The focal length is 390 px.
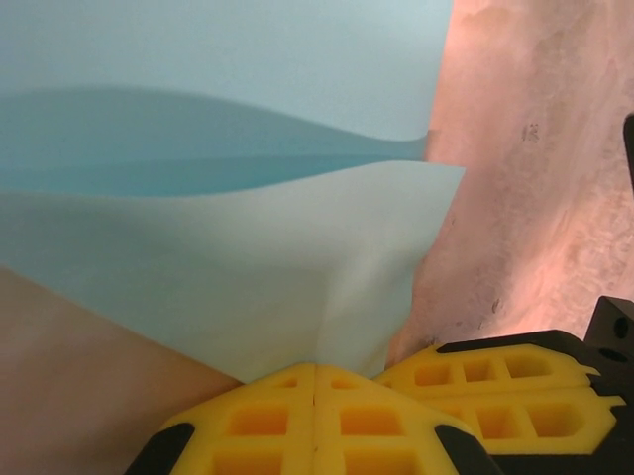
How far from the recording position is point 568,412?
7.5cm

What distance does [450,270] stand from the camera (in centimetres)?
12.5

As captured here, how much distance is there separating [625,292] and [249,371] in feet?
1.464

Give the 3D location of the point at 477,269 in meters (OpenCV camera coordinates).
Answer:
(0.059, 0.010, 0.138)

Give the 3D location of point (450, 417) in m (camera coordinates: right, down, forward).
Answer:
(0.024, 0.030, 0.066)

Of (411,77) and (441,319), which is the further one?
(441,319)

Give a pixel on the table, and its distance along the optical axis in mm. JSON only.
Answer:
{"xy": [535, 198], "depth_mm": 152}

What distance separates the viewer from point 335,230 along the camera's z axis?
0.270 ft

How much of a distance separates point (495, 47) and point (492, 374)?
8.3cm

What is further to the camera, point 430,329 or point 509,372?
point 430,329

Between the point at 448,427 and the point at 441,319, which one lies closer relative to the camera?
the point at 448,427

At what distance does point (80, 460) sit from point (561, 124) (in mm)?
173

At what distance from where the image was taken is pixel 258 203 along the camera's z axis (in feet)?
0.221

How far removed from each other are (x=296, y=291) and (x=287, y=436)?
1.14 inches

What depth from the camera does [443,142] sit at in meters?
0.099

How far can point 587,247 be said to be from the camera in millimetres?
232

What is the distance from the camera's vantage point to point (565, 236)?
7.62 inches

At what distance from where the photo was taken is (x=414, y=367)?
4.07 inches
